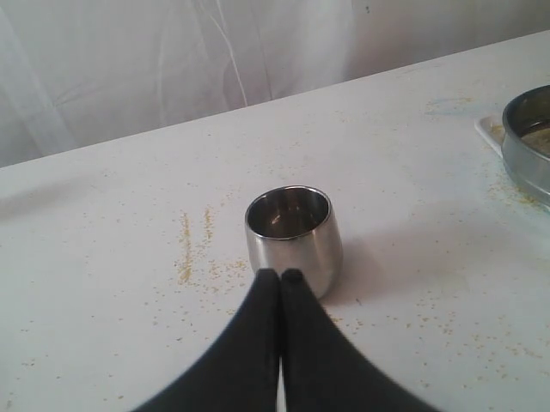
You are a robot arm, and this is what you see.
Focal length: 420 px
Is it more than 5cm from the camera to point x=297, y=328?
Yes

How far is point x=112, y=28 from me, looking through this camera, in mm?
695mm

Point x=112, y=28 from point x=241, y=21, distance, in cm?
21.2cm

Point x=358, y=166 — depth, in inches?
19.3in

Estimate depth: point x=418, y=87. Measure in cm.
66.0cm

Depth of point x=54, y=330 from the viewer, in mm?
363mm

